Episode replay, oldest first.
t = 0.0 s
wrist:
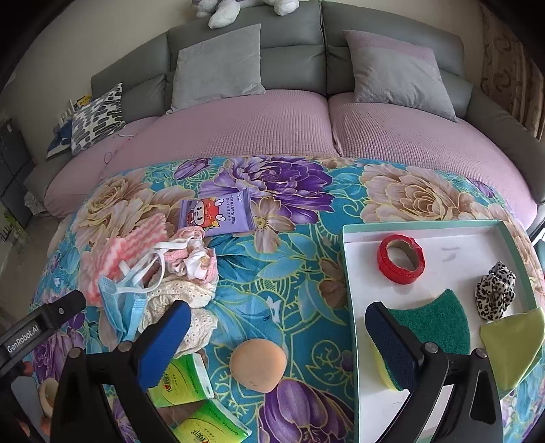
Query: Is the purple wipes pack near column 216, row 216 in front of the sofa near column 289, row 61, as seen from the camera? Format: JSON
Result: {"answer": true}
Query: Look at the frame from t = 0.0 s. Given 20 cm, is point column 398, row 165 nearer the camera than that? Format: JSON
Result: {"answer": false}
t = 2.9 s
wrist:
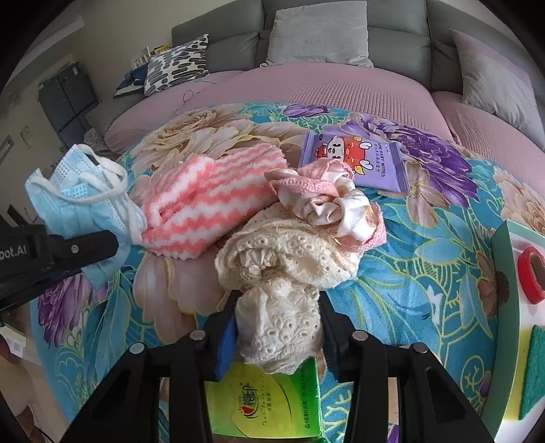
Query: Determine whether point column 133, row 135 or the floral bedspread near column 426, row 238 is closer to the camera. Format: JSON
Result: {"answer": "floral bedspread near column 426, row 238"}
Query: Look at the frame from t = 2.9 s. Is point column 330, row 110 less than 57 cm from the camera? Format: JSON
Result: {"answer": true}
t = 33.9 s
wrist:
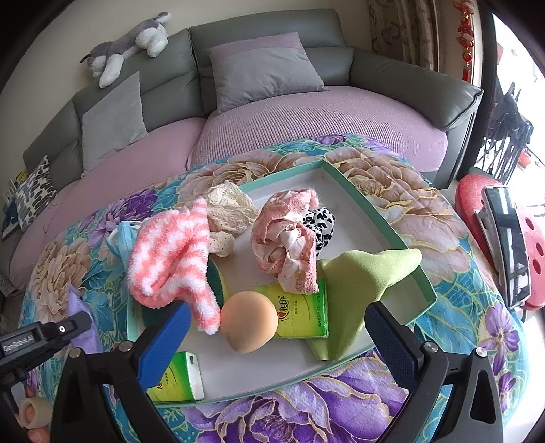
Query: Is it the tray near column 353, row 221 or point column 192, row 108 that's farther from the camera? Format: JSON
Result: {"answer": "point column 192, row 108"}
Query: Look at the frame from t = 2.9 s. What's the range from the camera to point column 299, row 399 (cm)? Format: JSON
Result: {"answer_cm": 8.1}
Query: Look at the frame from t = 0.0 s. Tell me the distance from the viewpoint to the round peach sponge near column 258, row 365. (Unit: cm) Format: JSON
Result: {"answer_cm": 15.7}
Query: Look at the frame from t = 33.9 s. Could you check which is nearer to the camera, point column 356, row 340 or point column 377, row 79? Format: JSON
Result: {"answer": "point column 356, row 340"}
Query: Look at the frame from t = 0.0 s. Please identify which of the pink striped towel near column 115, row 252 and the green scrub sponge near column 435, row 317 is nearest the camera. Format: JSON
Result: {"answer": "green scrub sponge"}
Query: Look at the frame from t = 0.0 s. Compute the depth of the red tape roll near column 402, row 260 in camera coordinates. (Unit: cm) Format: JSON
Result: {"answer_cm": 20.7}
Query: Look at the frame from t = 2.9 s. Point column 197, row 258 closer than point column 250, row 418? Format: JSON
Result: {"answer": false}
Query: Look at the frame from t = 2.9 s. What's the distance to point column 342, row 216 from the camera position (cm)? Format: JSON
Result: {"answer_cm": 10.2}
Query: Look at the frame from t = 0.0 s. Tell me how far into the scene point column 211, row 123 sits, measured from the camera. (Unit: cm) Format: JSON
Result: {"answer_cm": 49.0}
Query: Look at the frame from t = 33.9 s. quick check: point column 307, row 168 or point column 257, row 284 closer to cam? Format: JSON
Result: {"answer": "point column 257, row 284"}
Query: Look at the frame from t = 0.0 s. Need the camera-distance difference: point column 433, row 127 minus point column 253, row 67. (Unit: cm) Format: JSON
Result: {"answer_cm": -17.6}
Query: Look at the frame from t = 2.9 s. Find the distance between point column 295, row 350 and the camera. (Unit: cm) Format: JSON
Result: {"answer_cm": 8.6}
